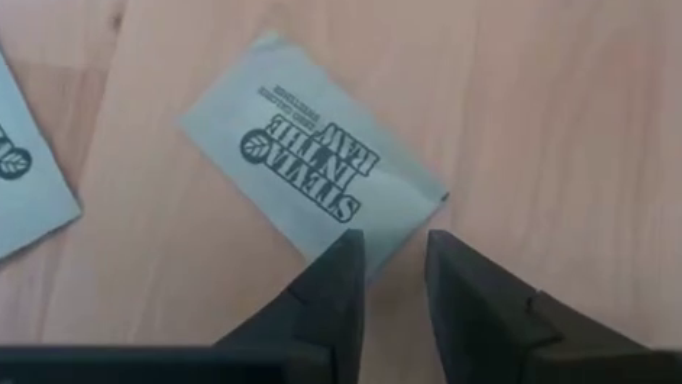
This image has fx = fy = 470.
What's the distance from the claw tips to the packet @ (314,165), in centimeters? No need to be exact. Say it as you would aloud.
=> three centimetres
